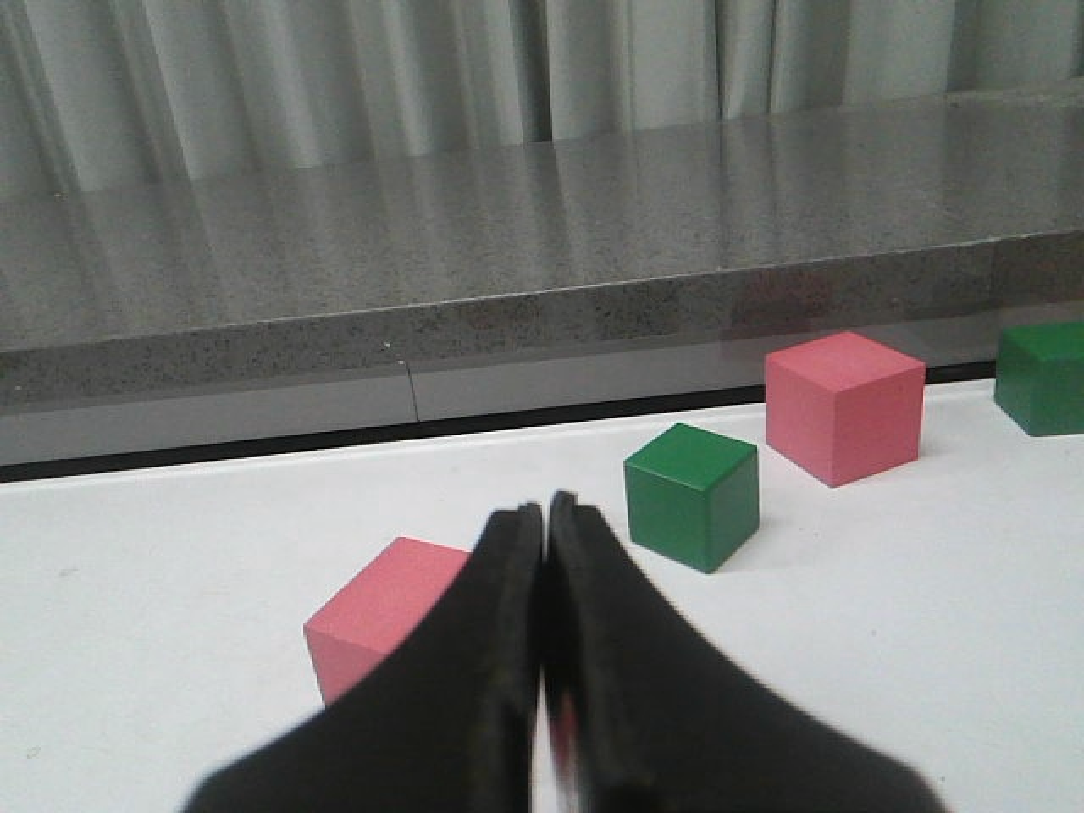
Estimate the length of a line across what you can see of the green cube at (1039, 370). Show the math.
Physical span ≈ 6.7 cm
Opposite edges: (1039, 324), (1039, 436)
Span in pixels = 436 − 324 = 112 px
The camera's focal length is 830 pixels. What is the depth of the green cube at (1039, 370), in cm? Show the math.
Depth = focal length × physical span ÷ span in pixels = 830 × 6.7 ÷ 112 = 49.7 cm
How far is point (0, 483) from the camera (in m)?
0.57
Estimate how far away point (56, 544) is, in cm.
49.7
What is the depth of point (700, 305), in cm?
52.6
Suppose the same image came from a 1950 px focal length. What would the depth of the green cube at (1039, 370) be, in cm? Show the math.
Depth = focal length × physical span ÷ span in pixels = 1950 × 6.7 ÷ 112 = 116.7 cm
